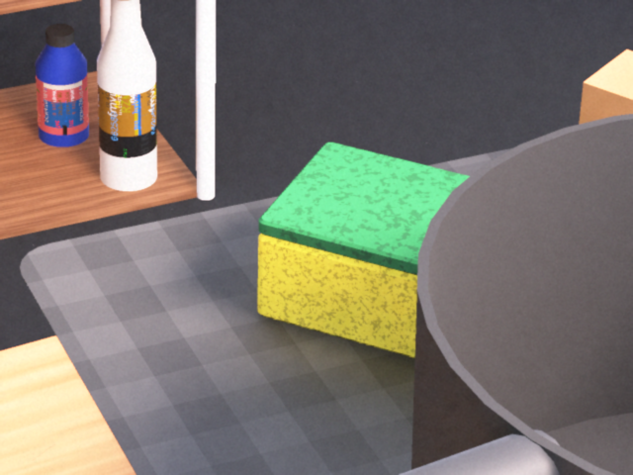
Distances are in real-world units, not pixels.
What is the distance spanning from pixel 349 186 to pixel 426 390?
0.657ft

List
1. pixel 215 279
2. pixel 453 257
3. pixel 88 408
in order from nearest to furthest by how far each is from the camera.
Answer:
pixel 453 257
pixel 88 408
pixel 215 279

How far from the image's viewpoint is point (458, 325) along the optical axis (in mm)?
658

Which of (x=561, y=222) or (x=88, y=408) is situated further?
(x=88, y=408)

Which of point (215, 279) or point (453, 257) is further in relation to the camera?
point (215, 279)

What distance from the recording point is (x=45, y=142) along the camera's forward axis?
7.900ft

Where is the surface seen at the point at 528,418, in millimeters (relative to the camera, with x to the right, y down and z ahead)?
(68, 58, 713)

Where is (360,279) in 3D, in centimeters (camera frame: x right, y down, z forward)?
(1.5, 1.4, 75.1)

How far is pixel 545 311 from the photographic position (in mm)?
694

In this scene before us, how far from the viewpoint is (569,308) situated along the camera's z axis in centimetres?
69.9

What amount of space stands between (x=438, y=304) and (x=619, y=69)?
0.815ft

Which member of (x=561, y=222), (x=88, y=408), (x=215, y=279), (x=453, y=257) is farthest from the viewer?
(x=215, y=279)

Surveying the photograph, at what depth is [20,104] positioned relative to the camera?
248.0cm

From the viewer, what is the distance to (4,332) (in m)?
2.12

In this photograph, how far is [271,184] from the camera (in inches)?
92.98

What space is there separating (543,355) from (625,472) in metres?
0.05

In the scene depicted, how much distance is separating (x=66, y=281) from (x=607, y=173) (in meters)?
0.21

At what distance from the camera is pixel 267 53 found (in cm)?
260.7

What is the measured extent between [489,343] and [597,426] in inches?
2.61

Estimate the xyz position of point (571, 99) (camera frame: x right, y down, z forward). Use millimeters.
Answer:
(290, -157, 2535)

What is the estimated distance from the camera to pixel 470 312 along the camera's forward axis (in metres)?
0.66

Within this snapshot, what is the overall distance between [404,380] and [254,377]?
0.05 meters
